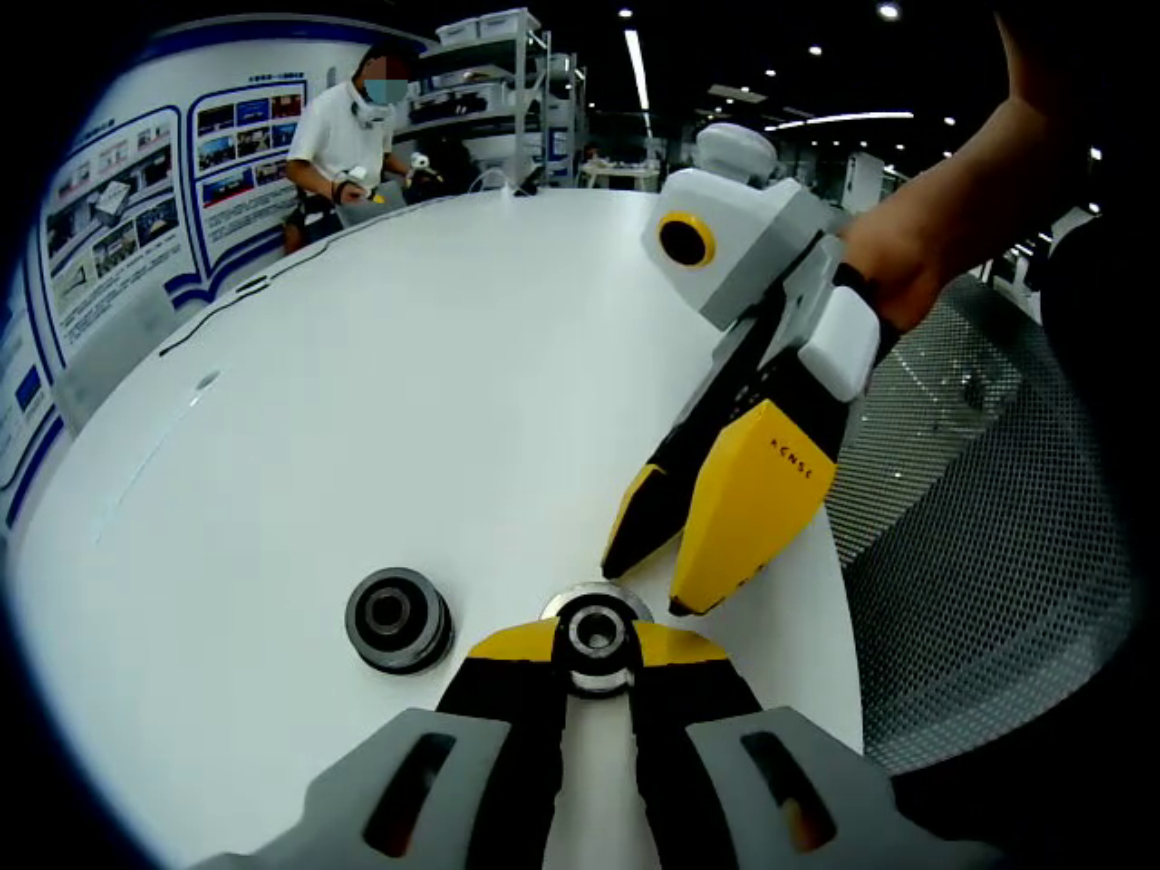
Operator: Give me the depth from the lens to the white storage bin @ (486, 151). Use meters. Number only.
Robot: 1.877
